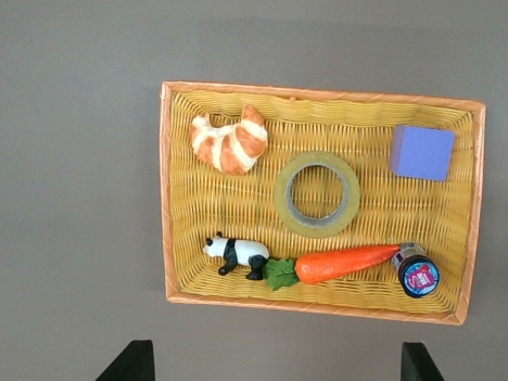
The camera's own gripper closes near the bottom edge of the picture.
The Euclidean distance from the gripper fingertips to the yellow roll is 38.6cm.
